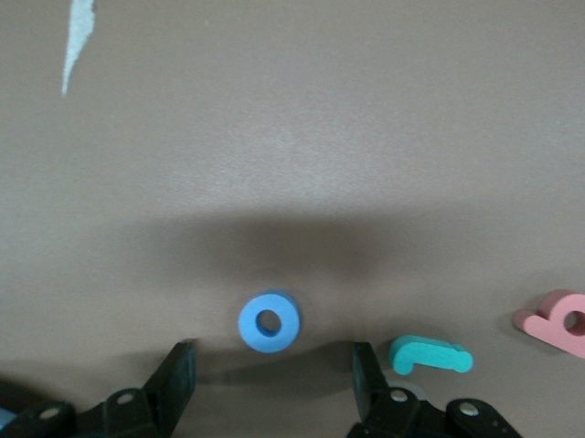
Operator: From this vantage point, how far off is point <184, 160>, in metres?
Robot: around 0.151 m
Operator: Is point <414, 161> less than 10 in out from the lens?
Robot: yes
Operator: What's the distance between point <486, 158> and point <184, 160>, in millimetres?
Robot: around 129 mm
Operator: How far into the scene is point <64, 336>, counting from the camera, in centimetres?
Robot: around 15.5 cm
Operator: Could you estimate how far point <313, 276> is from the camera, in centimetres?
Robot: around 15.4 cm
